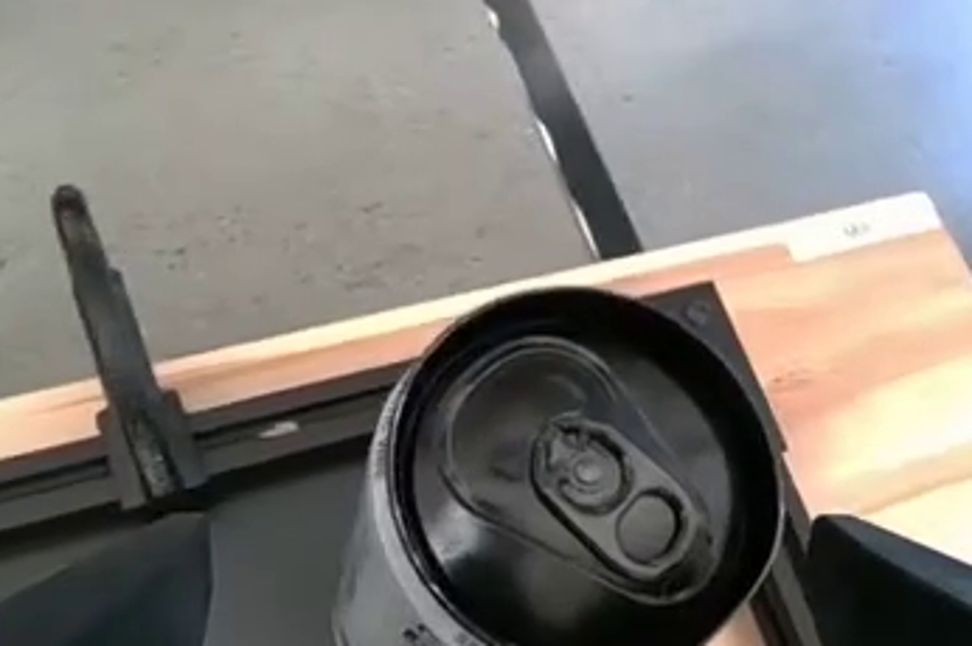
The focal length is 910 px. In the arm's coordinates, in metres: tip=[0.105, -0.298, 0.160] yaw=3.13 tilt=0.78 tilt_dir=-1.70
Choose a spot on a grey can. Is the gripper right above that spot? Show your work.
Grey can: at (566, 515)
Where the gripper would land: (494, 572)
Offset right in the picture ≈ 0.009 m
Offset up in the picture ≈ 0.007 m
Picture right, in the arm's axes = (cos(yaw), sin(yaw)) = (cos(3.13), sin(3.13)) = (-1.000, 0.012)
Picture up, in the arm's axes = (-sin(yaw), cos(yaw)) = (-0.012, -1.000)
Move = offset right × picture right + offset up × picture up = 0.009 × (-1.000, 0.012) + 0.007 × (-0.012, -1.000) = (-0.009, -0.007) m
Goal = tip + move = (0.105, -0.298) + (-0.009, -0.007) = (0.096, -0.305) m
Distance to move = √((-0.009)² + (-0.007)²) = 0.011 m
Lined up (within 0.02 m)? 0.011 < 0.02, so yes
